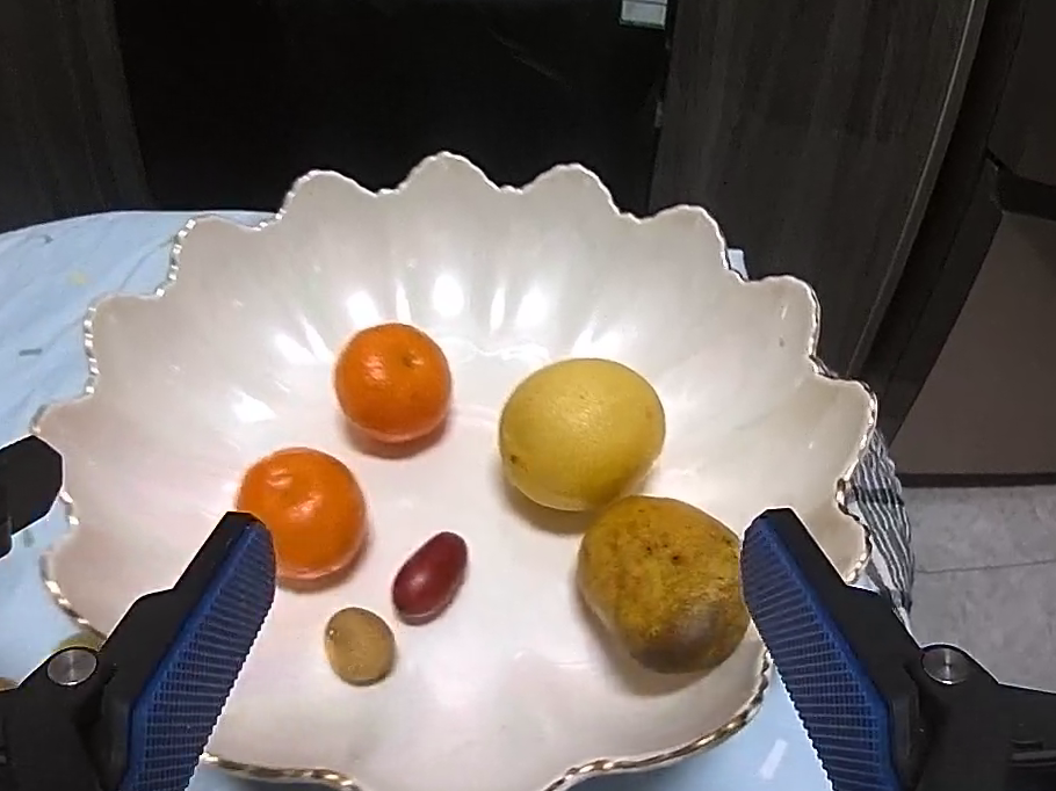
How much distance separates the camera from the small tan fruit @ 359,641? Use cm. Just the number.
20
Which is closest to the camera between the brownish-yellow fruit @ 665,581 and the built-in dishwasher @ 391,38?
brownish-yellow fruit
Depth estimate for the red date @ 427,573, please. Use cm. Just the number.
22
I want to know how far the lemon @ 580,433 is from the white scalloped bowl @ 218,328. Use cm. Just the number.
16
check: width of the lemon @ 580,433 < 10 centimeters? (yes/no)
Yes
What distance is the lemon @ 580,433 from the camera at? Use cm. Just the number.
23
